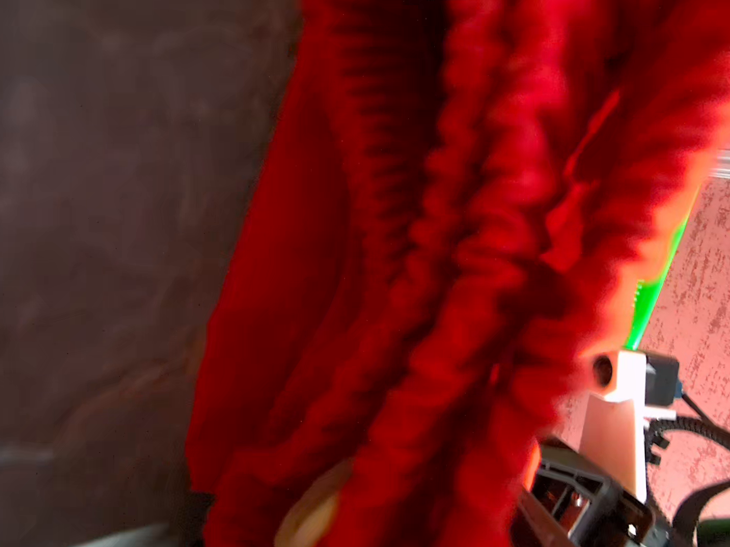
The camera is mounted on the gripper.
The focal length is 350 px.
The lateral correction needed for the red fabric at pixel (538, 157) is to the right.
